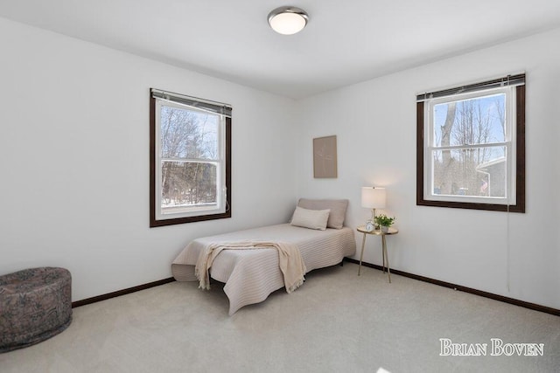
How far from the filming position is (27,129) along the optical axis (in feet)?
8.16

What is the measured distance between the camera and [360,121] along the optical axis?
157 inches

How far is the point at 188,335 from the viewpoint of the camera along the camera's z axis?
7.30ft

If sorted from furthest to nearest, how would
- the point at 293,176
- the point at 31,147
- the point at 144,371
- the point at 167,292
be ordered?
the point at 293,176 → the point at 167,292 → the point at 31,147 → the point at 144,371

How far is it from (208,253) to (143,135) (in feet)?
4.85

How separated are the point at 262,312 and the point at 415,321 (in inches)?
52.1

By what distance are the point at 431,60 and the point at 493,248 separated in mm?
2124

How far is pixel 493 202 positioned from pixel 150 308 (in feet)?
11.6

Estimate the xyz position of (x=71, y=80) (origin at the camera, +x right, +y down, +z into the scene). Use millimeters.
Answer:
(-1954, -992, 2699)

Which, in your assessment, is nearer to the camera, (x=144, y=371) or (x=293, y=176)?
(x=144, y=371)

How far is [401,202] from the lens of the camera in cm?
360

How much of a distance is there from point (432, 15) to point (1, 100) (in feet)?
11.8

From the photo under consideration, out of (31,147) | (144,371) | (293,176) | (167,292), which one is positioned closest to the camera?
(144,371)

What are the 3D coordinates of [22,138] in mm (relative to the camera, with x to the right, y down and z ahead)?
(-2202, -411, 2463)

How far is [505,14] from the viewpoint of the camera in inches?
91.7

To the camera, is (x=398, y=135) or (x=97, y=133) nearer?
(x=97, y=133)

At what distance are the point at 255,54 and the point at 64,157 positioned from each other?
6.93 feet

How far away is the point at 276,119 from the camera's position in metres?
4.61

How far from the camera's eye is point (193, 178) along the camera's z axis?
3664mm

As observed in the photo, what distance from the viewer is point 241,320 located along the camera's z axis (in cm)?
246

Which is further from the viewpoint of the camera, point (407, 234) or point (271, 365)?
point (407, 234)

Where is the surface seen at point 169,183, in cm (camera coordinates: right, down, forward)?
(-132, -3, 343)

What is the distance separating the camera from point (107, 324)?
239 centimetres
